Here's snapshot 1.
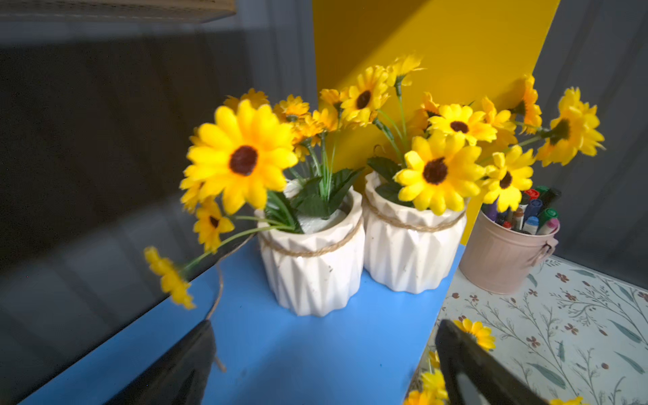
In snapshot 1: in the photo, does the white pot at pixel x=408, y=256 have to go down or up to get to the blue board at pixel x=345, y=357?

down

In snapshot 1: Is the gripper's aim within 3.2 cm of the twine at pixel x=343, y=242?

yep

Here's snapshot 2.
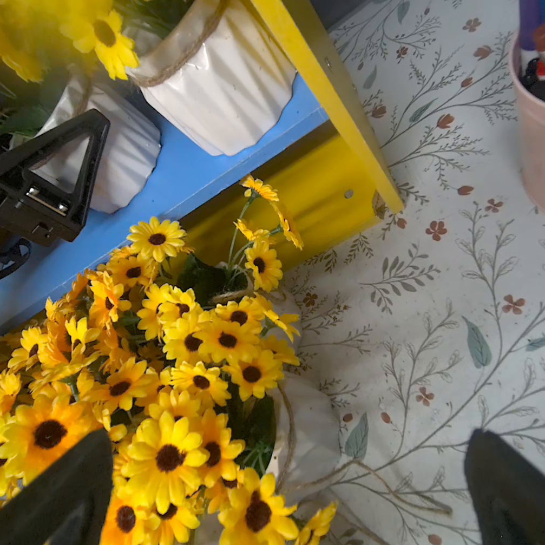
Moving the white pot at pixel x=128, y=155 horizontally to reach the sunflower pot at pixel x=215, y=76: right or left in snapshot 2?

right

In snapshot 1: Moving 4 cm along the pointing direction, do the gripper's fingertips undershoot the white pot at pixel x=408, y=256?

yep

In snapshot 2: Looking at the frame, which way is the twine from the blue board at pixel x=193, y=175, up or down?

up

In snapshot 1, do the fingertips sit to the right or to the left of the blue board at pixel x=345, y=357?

left

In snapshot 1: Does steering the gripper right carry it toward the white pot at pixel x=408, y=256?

yep

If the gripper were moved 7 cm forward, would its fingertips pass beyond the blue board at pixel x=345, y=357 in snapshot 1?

yep

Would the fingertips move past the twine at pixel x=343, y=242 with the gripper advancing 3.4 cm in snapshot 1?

nope

